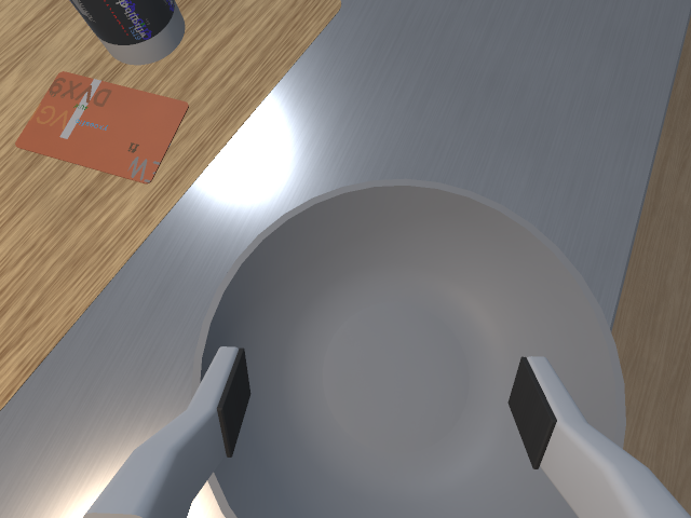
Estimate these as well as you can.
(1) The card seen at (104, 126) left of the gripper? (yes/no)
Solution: yes
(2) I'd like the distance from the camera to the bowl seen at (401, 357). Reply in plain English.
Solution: Along the camera's viewing axis, the bowl seen at (401, 357) is 18.7 cm out.
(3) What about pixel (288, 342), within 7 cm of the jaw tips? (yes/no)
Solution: yes
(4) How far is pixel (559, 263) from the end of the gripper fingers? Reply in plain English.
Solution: The straight-line distance between the gripper tips and pixel (559, 263) is 8.0 cm.
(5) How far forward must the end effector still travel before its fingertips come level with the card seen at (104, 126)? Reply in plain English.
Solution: Ignoring sideways offset, the card seen at (104, 126) is ahead of the fingertips along the gripper's axis by 12.4 cm.
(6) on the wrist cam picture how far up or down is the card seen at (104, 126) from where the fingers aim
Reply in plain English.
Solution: The TCP, moving up or down in the tool frame to center on the card seen at (104, 126), needs to go 6.1 cm up.
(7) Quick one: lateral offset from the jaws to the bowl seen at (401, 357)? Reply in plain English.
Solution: To line the gripper up with the bowl seen at (401, 357), it needs to move 1.1 cm right.
